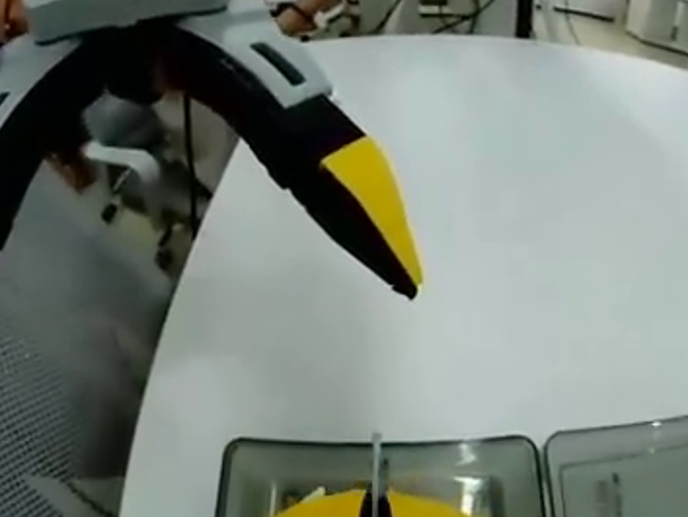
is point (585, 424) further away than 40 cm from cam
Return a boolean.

False

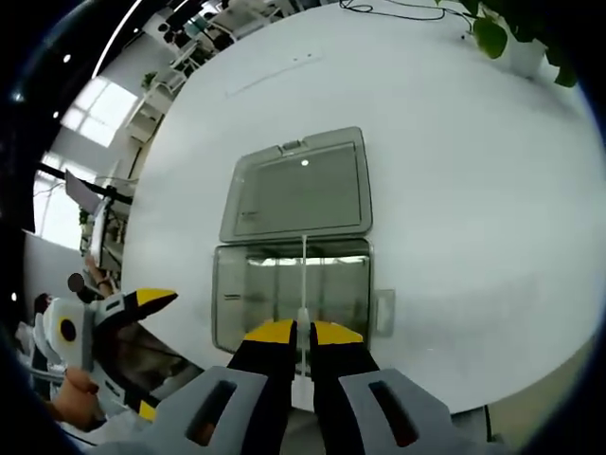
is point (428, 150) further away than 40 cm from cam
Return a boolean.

False

